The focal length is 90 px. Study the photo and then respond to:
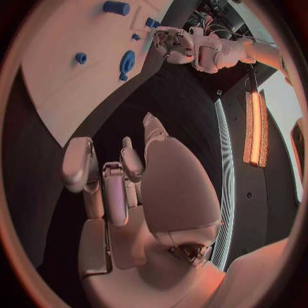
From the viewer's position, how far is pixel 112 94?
0.26 meters

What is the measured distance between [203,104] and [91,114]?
6.751 feet

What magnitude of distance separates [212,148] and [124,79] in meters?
1.55

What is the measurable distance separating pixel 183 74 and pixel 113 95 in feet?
7.02

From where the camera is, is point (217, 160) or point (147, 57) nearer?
point (147, 57)

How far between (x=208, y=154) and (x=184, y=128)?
0.53 m

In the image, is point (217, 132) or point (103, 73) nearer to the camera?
point (103, 73)

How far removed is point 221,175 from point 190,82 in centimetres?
171.3

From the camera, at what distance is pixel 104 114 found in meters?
0.28

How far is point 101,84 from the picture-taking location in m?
0.17

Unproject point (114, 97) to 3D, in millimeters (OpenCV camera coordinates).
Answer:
(-141, -174, 286)

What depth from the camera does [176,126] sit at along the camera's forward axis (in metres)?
0.99

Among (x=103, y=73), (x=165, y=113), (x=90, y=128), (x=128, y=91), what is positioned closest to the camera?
(x=103, y=73)

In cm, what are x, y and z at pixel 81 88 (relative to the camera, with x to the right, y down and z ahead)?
(-13.7, -10.3, 11.9)

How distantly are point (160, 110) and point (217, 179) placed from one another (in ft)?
4.03

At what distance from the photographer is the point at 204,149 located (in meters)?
1.14

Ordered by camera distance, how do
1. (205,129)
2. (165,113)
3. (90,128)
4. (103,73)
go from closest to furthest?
(103,73) < (90,128) < (165,113) < (205,129)

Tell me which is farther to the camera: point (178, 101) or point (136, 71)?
point (178, 101)

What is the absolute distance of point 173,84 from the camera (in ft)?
4.14

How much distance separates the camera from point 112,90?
0.23m

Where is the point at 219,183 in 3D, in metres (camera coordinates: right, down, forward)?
(1.106, 0.391, 1.139)

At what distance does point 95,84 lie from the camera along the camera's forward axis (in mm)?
149

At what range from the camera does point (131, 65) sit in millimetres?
209
